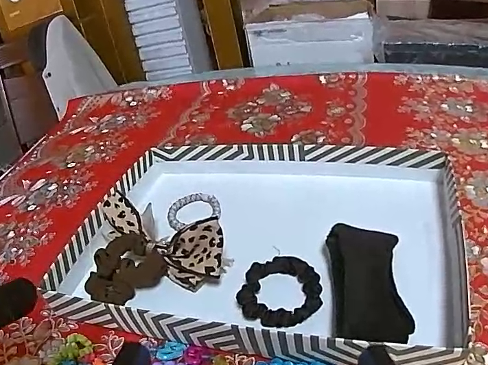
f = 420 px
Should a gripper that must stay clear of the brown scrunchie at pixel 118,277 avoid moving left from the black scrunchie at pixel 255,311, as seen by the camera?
yes
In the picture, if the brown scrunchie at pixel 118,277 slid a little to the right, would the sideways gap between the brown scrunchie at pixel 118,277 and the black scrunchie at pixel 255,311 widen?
no
